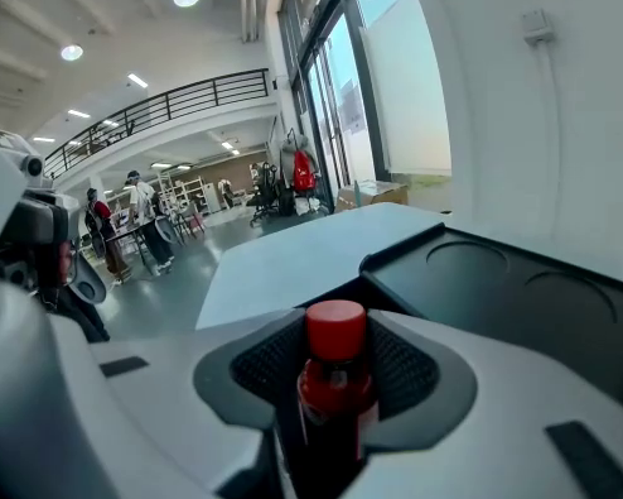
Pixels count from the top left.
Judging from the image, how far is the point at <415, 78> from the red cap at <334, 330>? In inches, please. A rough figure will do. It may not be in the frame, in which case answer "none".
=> Straight line: 56 inches.
